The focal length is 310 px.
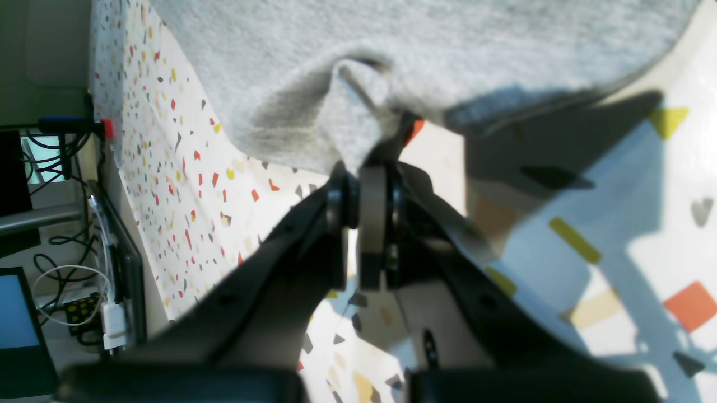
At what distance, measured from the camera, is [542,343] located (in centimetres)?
5.5
